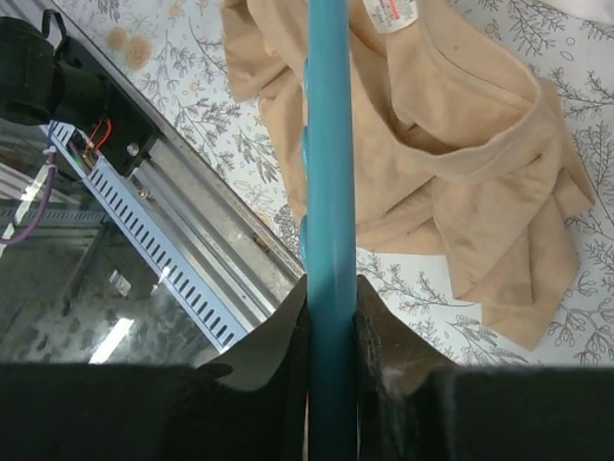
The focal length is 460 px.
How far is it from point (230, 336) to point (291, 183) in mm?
175

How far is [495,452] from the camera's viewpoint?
0.098 ft

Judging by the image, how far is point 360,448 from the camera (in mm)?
104

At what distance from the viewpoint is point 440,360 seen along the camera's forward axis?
0.264 feet

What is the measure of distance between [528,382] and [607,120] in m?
0.372

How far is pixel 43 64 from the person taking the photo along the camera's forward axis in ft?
1.476

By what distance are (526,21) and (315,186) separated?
33.2cm

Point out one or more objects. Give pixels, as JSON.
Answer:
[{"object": "hanger", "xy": [330, 170]}]

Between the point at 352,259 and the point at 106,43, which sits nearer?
the point at 352,259

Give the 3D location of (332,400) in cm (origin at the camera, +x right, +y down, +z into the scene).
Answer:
(0.6, 3.7, 10.2)

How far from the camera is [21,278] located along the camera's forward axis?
2.068ft

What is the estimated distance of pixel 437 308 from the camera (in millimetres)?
381

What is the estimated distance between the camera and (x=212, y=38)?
0.490m

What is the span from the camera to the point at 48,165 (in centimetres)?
58.9

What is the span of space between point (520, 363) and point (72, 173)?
54.2 centimetres

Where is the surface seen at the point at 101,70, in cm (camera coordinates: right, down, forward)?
(-24.0, -18.8, 54.9)

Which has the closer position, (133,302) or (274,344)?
(274,344)
